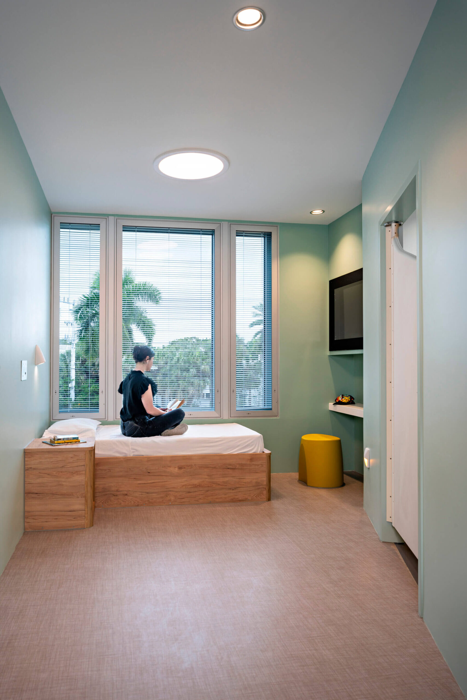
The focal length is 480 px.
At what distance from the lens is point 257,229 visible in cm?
523

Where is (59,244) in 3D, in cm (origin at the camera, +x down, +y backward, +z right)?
(-107, -487, -177)

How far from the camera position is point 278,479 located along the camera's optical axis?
4.88m

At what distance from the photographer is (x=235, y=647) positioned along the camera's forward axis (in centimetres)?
200

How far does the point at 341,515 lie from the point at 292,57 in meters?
3.10

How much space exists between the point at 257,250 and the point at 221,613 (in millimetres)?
3813

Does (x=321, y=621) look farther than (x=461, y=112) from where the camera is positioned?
Yes

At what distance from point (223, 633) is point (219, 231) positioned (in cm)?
397

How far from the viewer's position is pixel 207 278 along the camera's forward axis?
5.16 meters

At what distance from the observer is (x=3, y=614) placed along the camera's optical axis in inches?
89.0

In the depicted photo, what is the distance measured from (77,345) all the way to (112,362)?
39 centimetres

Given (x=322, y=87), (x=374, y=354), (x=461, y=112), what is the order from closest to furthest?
(x=461, y=112) < (x=322, y=87) < (x=374, y=354)

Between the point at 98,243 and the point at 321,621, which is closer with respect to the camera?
the point at 321,621

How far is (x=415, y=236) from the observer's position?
2850 mm

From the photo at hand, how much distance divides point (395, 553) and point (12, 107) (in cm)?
359

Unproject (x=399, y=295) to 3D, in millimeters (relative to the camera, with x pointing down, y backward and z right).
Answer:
(-346, -3059, 1061)

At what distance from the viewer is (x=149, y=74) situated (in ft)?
8.41

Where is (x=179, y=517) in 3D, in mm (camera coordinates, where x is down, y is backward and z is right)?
(1290, -3682, -418)

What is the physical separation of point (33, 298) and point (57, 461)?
1.31m

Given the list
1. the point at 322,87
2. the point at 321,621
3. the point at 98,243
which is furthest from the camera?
the point at 98,243

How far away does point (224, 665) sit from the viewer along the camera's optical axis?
187cm

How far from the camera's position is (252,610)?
230cm

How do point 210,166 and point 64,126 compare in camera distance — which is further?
point 210,166
